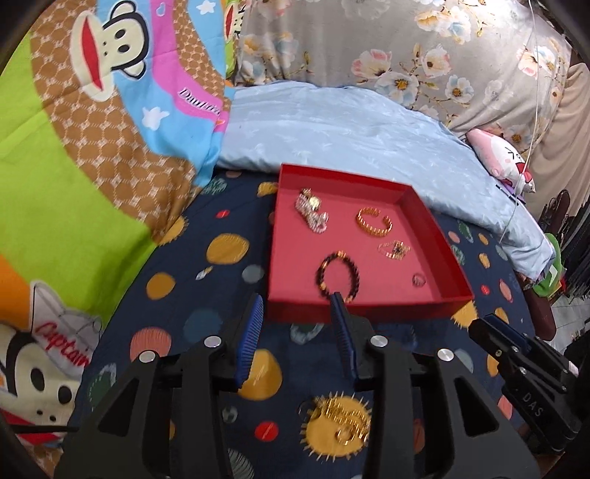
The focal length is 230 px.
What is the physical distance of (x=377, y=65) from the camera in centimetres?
77.1

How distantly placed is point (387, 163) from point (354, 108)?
1.620ft

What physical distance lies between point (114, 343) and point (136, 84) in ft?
1.30

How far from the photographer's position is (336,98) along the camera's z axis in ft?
2.74

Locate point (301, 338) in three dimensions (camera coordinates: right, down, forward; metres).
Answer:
(0.006, 0.096, 0.205)

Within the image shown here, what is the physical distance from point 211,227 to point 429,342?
31.4 cm

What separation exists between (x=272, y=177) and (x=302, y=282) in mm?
220

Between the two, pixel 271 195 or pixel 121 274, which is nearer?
pixel 121 274

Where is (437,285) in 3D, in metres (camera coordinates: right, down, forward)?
(0.202, 0.065, 0.271)

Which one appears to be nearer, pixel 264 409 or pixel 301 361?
pixel 264 409

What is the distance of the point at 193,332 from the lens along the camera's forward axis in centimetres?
19.1

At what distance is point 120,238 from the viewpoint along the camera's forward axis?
0.642 feet

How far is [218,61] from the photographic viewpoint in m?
0.48

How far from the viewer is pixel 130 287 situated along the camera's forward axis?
8.22 inches

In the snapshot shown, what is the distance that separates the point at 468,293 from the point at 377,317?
0.13 metres

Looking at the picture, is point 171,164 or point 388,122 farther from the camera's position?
point 388,122

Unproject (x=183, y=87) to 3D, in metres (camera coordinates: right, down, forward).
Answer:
(-0.253, -0.342, 0.380)

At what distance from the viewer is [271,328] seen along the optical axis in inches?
8.19

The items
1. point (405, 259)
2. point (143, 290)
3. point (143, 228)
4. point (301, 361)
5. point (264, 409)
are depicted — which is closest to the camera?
point (264, 409)

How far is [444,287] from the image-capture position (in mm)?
257

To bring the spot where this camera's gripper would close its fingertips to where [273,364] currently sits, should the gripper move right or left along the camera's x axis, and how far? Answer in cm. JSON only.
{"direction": "left", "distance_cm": 2.0}

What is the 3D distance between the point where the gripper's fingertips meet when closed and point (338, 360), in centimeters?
11.1

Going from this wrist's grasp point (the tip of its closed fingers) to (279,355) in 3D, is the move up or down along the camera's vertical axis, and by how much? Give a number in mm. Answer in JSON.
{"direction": "down", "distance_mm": 72}

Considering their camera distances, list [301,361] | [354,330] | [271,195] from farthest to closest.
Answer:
1. [271,195]
2. [301,361]
3. [354,330]

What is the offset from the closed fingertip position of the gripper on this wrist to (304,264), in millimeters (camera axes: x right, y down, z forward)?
(11, -5, 140)

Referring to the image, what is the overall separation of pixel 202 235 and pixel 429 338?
0.31 metres

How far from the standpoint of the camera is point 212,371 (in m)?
0.06
